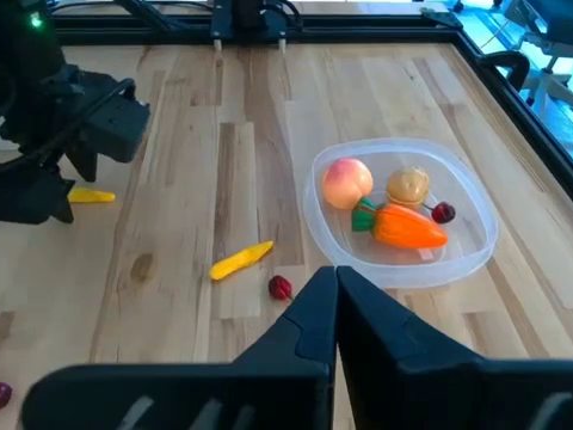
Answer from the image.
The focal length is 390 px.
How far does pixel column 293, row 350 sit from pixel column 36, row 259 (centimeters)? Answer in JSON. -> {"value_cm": 38.2}
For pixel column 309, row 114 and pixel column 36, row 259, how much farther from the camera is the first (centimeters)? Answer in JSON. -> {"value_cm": 16.6}
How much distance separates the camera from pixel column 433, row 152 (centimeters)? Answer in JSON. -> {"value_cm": 48.0}
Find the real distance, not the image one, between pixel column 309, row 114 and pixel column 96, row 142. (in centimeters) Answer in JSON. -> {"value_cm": 29.6}
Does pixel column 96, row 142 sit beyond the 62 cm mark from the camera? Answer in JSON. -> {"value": false}
